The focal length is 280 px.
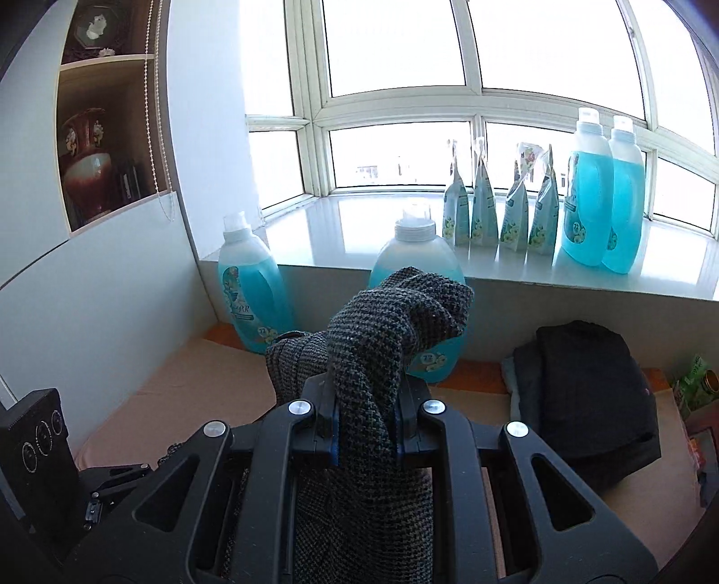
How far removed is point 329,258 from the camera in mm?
543

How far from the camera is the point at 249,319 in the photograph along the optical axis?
54.6 centimetres

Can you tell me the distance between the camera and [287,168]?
109.7 cm

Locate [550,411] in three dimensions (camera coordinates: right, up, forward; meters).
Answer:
(0.241, -0.159, 0.265)

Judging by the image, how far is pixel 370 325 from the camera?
85 millimetres

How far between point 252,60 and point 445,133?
837 millimetres

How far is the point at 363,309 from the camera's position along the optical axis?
0.304 ft

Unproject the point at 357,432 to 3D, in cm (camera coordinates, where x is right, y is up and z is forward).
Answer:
(-0.1, -4.5, 7.6)

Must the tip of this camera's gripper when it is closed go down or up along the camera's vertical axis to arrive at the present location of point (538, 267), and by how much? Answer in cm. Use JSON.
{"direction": "up", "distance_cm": 7.1}

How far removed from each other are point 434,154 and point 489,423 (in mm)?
1034

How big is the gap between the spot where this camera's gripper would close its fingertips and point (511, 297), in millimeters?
367

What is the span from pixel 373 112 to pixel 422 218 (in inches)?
35.44

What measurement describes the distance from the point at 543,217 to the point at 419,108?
761mm

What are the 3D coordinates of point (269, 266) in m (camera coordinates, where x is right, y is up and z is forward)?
(-0.178, 0.039, 0.520)

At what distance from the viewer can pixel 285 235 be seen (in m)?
0.738

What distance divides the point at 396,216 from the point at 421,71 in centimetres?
68.6

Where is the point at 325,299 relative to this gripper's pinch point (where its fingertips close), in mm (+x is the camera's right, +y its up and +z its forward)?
(-70, 10, 415)

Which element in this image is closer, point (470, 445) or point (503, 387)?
point (470, 445)

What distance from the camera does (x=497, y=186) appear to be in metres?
1.003

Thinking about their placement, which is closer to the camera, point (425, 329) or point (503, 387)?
point (425, 329)

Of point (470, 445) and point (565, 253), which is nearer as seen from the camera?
point (470, 445)

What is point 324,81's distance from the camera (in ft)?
3.223

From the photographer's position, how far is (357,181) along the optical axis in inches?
48.32

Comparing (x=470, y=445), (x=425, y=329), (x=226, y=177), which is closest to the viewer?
(x=470, y=445)

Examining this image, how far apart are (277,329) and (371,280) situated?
257 mm

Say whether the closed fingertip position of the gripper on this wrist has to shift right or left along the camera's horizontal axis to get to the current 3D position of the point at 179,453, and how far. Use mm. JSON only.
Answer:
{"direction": "left", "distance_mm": 49}

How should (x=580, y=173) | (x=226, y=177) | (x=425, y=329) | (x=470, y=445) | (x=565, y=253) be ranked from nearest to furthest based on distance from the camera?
(x=470, y=445)
(x=425, y=329)
(x=580, y=173)
(x=565, y=253)
(x=226, y=177)
